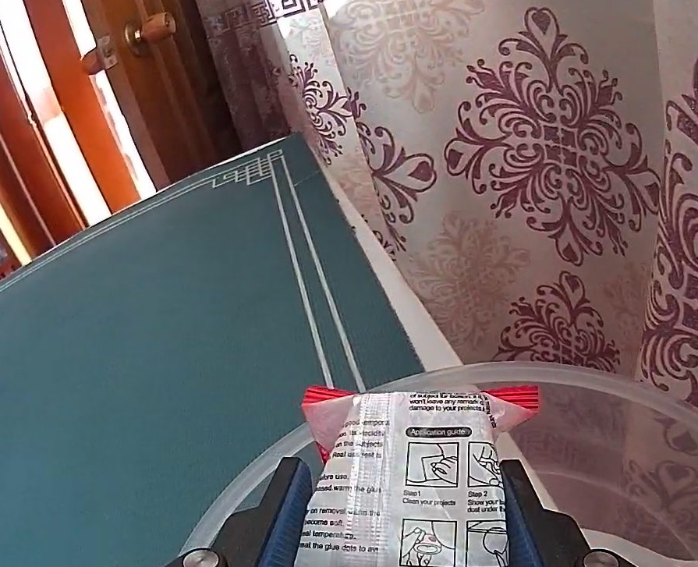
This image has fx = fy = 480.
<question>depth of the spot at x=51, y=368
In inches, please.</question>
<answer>13.2</answer>
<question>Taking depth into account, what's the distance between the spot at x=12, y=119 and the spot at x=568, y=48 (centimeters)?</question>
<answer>168.4</answer>
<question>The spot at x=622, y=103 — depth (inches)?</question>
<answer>6.8</answer>
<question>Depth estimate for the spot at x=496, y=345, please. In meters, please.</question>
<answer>0.323</answer>
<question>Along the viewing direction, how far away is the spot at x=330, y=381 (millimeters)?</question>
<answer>242</answer>
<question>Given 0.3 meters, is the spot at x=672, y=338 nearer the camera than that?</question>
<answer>Yes.</answer>
